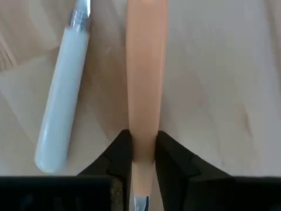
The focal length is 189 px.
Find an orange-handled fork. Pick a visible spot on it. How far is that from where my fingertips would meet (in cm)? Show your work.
Where the fingertips would meet: at (140, 138), depth: about 10.9 cm
Orange-handled fork: at (144, 77), depth: about 8.9 cm
Ahead = object depth - fingertip depth = 8.9 - 10.9 = -2.0 cm
Right of the fingertips: about 0.0 cm
Down from the fingertips: about -3.2 cm
Total distance = sqrt(ahead^2 + right^2 + down^2) = sqrt((-2.0)^2 + 0.0^2 + (-3.2)^2) = 3.8 cm
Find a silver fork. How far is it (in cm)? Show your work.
Pixel: (61, 94)
Opposite edges: (51, 83), (79, 88)
Apparent size = sqrt((79 - 51)^2 + (88 - 83)^2) = 28 px
Physical size: about 1.6 cm
Distance = focal length * physical size / apparent size = 189 * 1.6 / 28 = 10.8 cm
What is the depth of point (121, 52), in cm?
11.1
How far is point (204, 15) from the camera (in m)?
0.11
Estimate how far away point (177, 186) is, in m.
0.07
